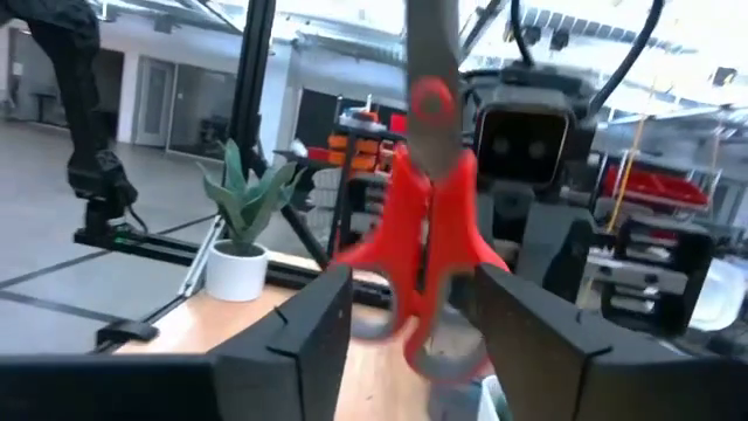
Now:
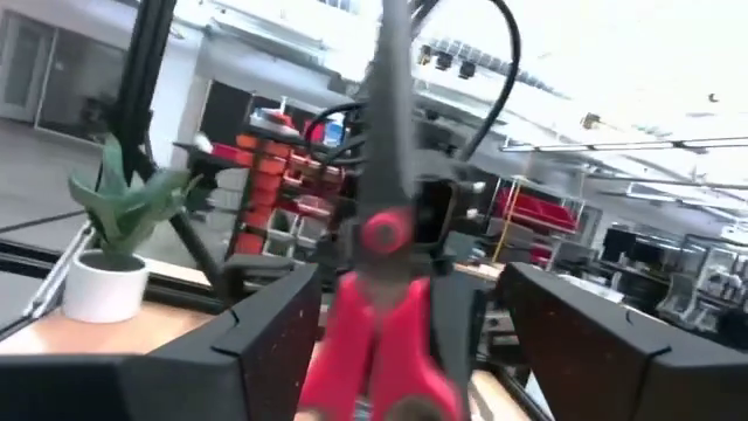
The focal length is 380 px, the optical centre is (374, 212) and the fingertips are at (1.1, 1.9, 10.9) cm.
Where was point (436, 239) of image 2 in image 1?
[548, 179]
